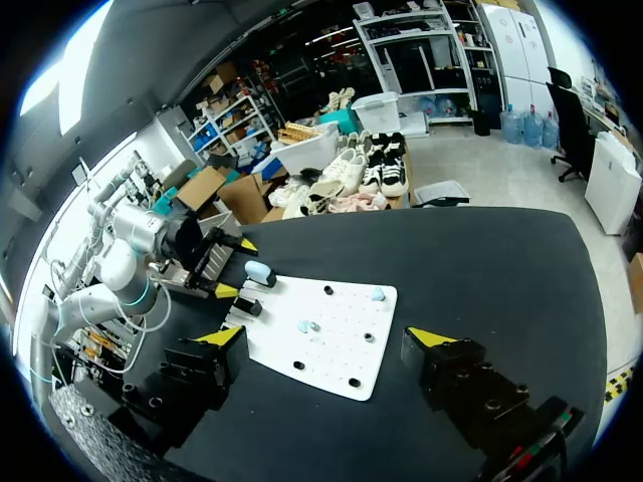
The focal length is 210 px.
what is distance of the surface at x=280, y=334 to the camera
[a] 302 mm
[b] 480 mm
[a]
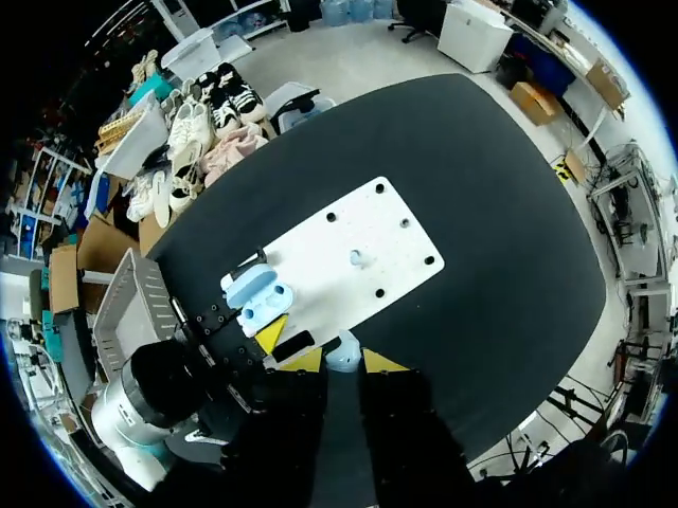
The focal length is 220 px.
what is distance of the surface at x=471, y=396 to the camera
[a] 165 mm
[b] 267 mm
[b]
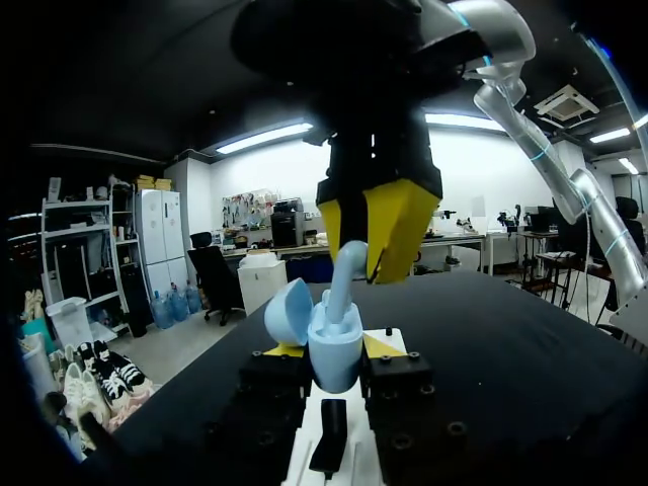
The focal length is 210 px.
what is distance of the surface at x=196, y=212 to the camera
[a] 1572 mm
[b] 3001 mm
[b]
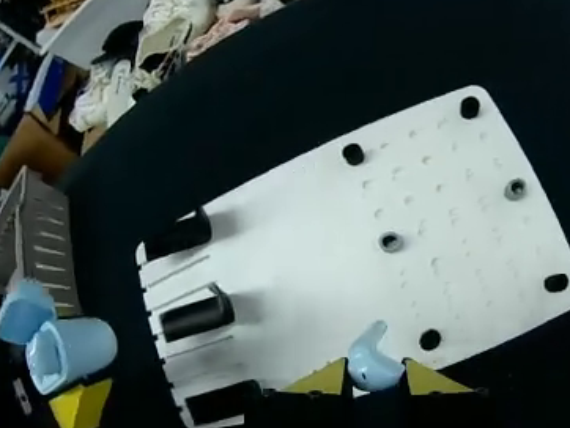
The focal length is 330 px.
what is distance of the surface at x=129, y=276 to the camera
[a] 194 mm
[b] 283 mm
[b]
